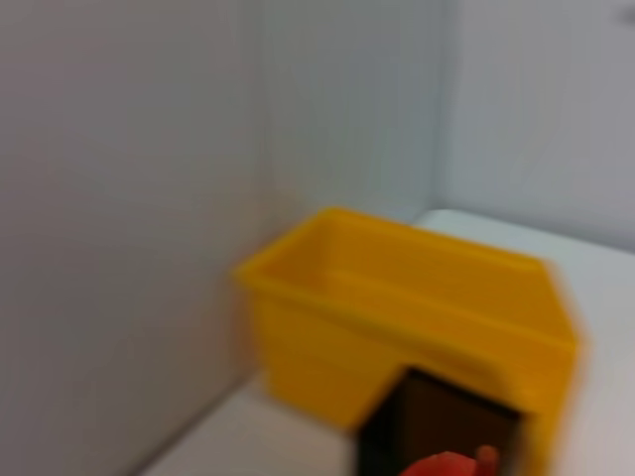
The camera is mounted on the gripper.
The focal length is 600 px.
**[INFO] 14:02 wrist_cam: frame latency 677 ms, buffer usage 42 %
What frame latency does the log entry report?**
The log entry reports a frame latency of 677 ms.

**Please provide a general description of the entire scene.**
The image is blurred and shows a yellow, open-topped bin on a pale surface beside plain grey walls. In front of the bin is a dark, box-like object with a brownish face or interior, and part of a red object is visible at the bottom edge.

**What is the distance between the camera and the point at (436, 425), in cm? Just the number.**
35.9

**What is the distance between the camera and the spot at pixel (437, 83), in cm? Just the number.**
70.2

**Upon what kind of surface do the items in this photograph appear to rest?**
The items appear to rest on a pale, whitish surface enclosed by plain grey walls.

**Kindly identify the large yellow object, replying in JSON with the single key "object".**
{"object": "open-topped bin"}

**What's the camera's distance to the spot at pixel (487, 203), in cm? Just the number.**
83.0

